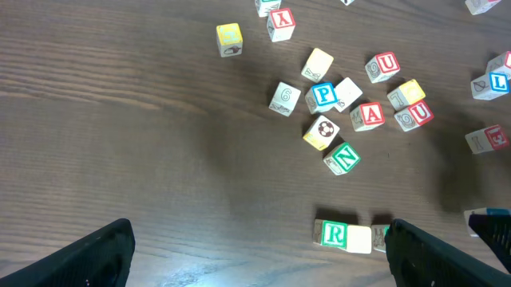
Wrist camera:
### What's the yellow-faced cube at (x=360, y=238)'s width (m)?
0.030

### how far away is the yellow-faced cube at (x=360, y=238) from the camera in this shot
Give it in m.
0.301

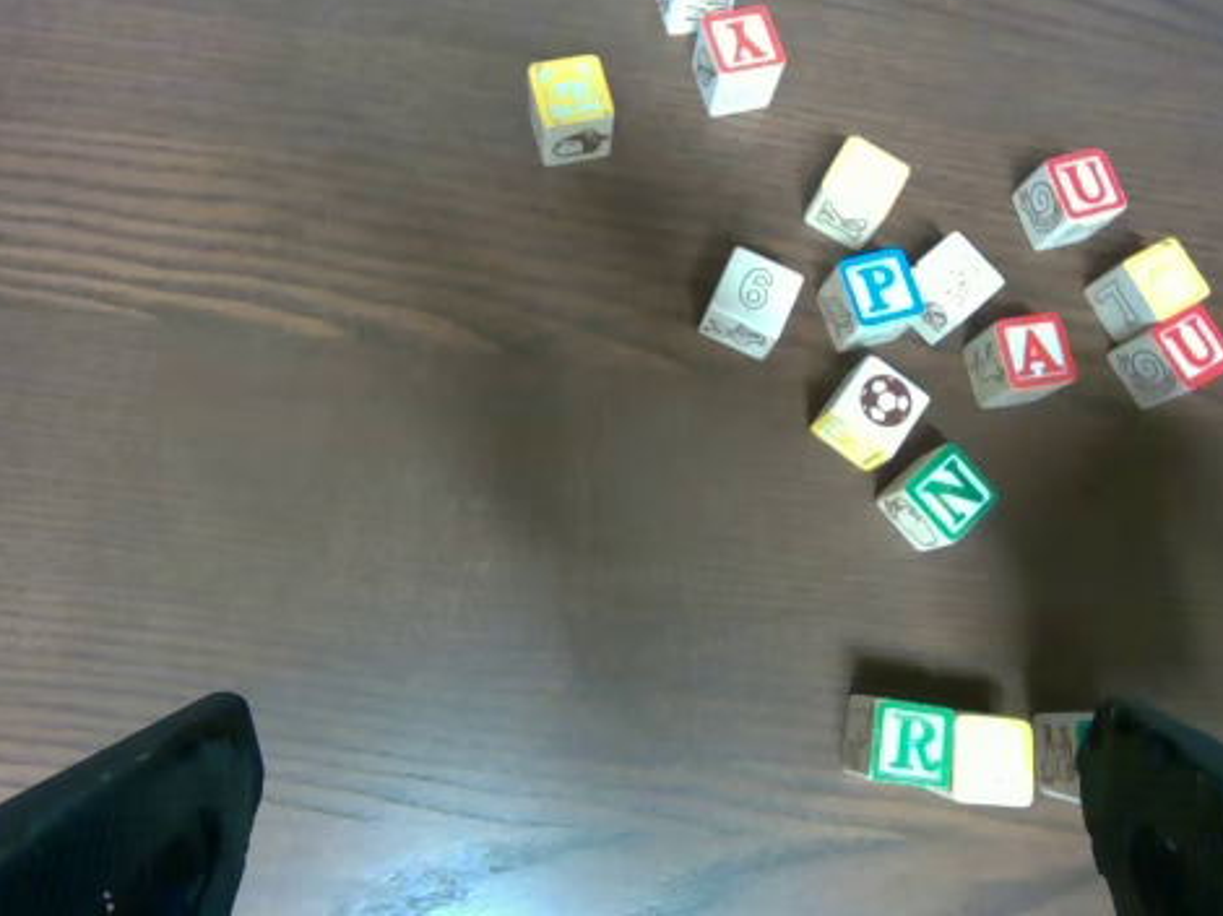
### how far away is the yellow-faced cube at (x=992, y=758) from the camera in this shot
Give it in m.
0.301

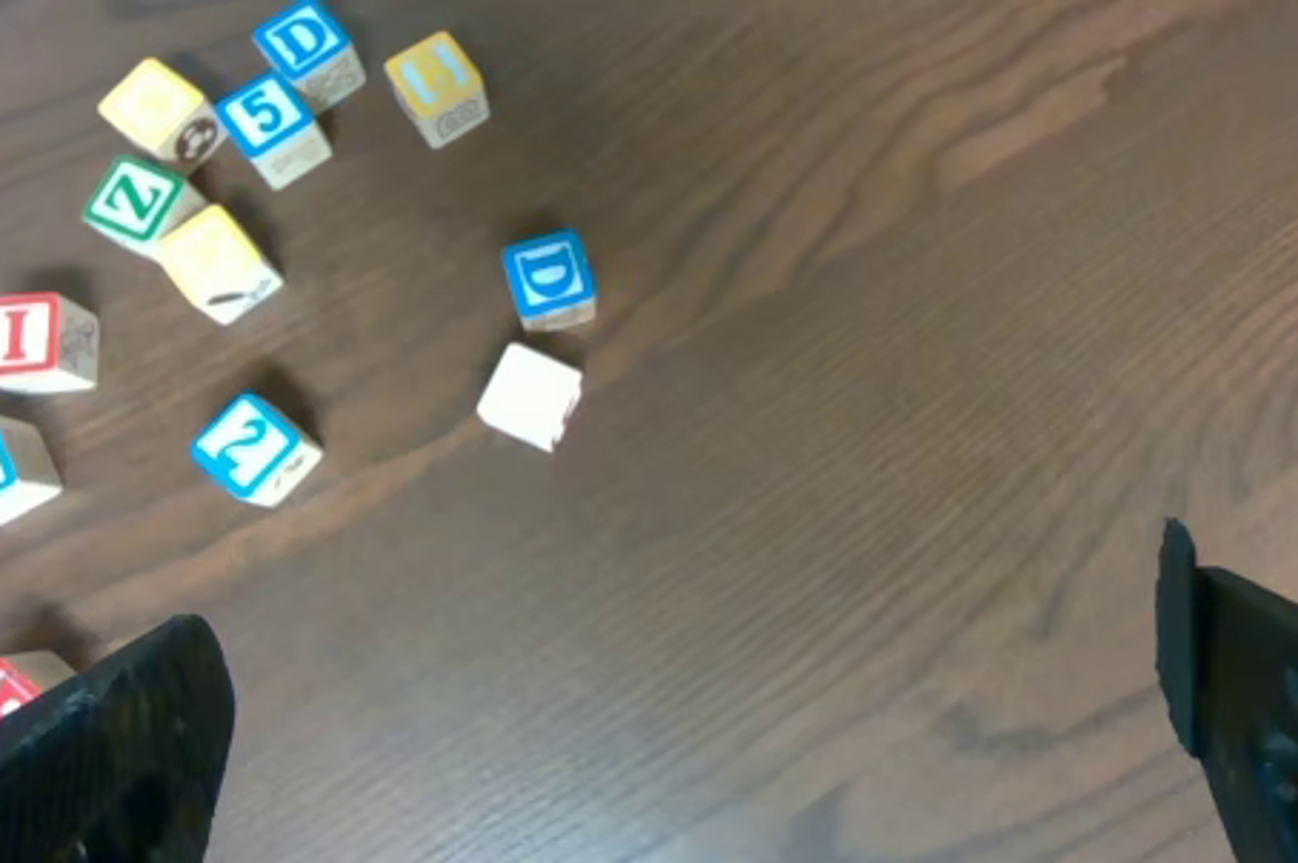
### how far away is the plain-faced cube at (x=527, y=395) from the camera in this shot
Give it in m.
0.356

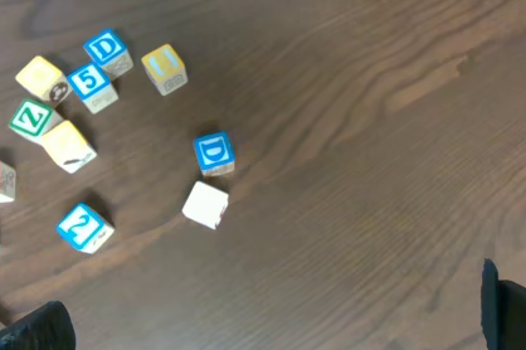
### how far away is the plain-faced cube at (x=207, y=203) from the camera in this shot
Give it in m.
0.357

